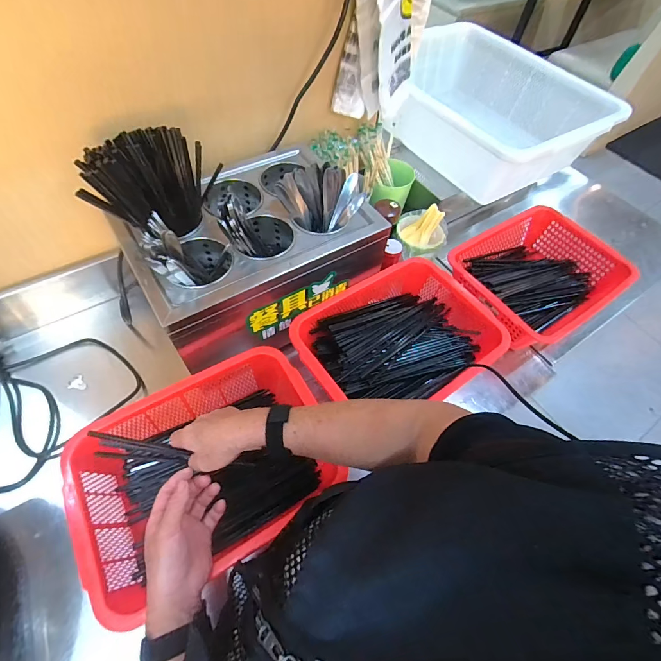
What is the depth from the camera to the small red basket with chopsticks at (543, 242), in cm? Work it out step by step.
Edges: (510, 348), (623, 257)
Physical span parallel to the image plane ≈ 31.9 cm
Apparent span = √((623 - 510)² + (348 - 257)²) = 145 px
Focal length ≈ 360 px
Depth = focal length × physical span / apparent span = 360 × 31.9 / 145 = 79.2 cm
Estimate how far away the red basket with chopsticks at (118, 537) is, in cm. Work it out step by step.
Edges: (69, 532), (315, 401)
Physical span parallel to the image plane ≈ 41.4 cm
Apparent span = √((315 - 69)² + (532 - 401)²) = 279 px
Depth = focal length × physical span / apparent span = 360 × 41.4 / 279 = 53.4 cm
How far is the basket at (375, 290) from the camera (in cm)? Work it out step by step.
Edges: (320, 385), (477, 298)
Physical span parallel to the image plane ≈ 33.2 cm
Apparent span = √((477 - 320)² + (385 - 298)²) = 179 px
Depth = focal length × physical span / apparent span = 360 × 33.2 / 179 = 66.8 cm
